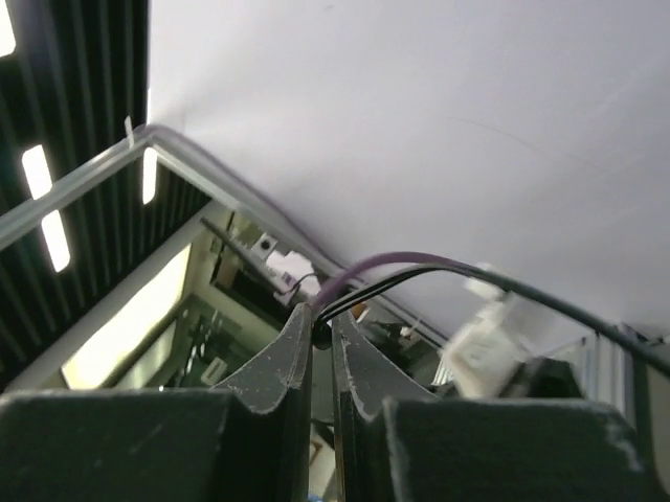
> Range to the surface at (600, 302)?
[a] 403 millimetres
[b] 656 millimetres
b
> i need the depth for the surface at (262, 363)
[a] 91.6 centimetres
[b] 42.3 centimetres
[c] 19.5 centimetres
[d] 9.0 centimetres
d
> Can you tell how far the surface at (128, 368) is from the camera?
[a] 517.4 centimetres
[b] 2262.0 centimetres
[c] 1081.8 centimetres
a
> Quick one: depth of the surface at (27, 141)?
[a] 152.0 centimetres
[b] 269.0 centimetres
b
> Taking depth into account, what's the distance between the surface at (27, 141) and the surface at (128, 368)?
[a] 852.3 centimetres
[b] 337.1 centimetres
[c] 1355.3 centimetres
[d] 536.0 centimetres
b
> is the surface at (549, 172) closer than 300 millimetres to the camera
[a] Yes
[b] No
b
